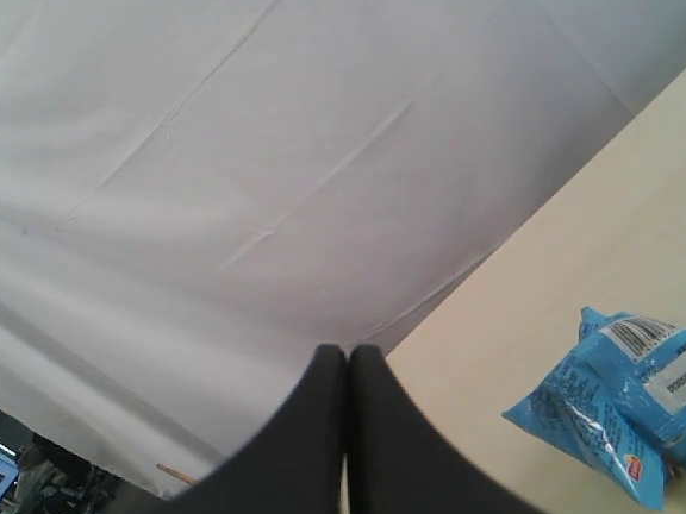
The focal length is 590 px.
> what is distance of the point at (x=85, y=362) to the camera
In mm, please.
The camera is 994 mm from the point at (x=85, y=362).
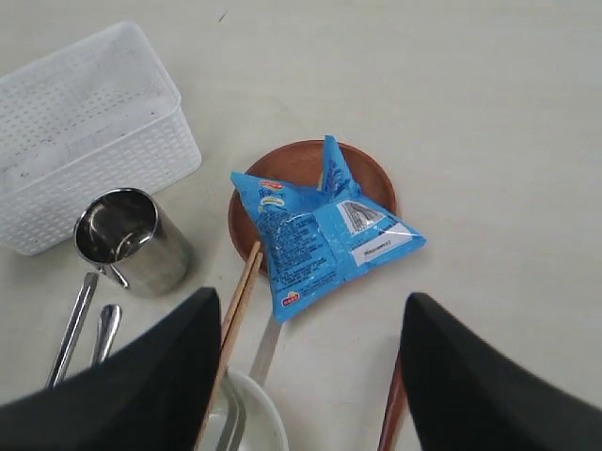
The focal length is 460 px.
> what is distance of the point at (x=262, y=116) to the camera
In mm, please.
The camera is 496 mm from the point at (x=262, y=116).
